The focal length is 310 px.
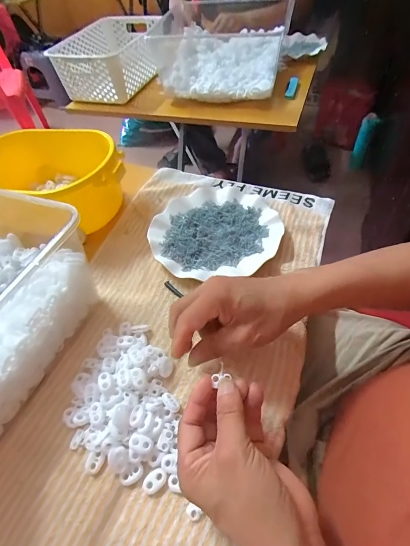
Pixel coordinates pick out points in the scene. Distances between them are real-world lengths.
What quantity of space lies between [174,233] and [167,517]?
0.324 m

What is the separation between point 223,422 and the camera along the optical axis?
238 millimetres

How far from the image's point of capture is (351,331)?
0.384 meters

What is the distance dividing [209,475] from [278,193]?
423 mm

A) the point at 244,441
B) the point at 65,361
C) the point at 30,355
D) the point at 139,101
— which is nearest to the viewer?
the point at 244,441

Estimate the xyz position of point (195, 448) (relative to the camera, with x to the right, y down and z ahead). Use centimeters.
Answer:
(-0.7, 14.0, 24.8)

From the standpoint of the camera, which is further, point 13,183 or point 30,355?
point 13,183

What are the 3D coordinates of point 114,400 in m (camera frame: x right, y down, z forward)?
(-0.092, 0.129, 0.316)

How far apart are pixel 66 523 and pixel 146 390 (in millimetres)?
125

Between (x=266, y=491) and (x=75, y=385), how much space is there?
0.227m

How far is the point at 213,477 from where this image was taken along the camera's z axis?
0.219 metres

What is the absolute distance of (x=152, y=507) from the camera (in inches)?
10.74

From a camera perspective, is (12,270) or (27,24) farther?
(27,24)

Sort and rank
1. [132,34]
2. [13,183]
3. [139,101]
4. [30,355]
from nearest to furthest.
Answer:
[30,355] → [13,183] → [139,101] → [132,34]

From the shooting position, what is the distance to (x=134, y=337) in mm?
368

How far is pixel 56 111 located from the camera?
1.860 m

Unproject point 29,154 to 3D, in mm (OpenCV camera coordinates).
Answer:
(-298, -202, 528)

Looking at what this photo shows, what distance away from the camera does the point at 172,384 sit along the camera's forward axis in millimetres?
339

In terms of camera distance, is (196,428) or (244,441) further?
(196,428)

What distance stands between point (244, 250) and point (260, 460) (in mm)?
270

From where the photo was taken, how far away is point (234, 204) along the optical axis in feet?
1.586

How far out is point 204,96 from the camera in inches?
28.64

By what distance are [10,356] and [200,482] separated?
201 mm
